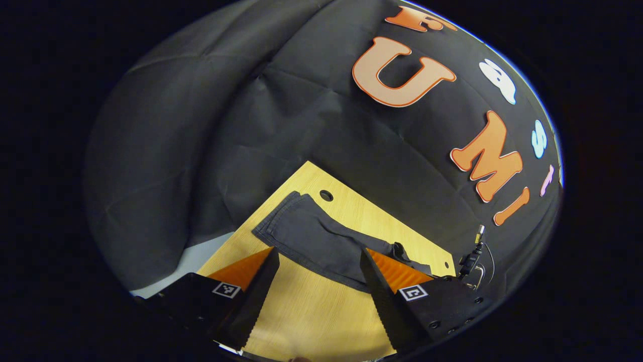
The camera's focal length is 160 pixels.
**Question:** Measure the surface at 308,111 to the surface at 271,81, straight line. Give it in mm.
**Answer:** around 213 millimeters

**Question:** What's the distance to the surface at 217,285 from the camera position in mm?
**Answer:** around 61 millimeters

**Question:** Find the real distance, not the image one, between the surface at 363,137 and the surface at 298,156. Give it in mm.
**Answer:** around 319 millimeters

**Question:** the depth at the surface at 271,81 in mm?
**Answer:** around 475 millimeters

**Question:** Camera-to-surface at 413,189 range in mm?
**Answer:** around 605 millimeters

